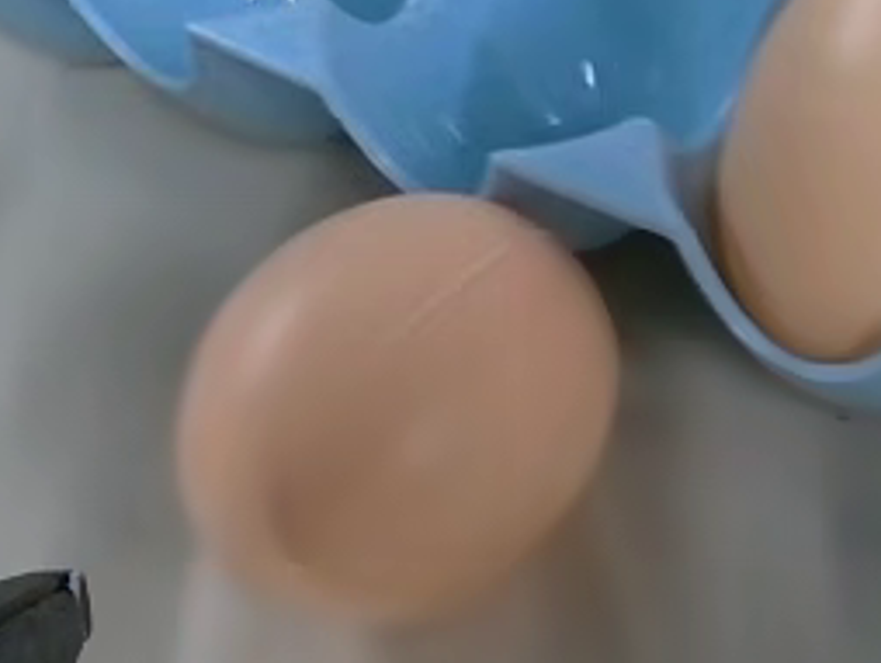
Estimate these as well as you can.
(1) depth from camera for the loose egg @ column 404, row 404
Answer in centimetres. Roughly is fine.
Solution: 14 cm.
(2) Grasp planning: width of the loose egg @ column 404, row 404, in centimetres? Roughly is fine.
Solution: 5 cm.
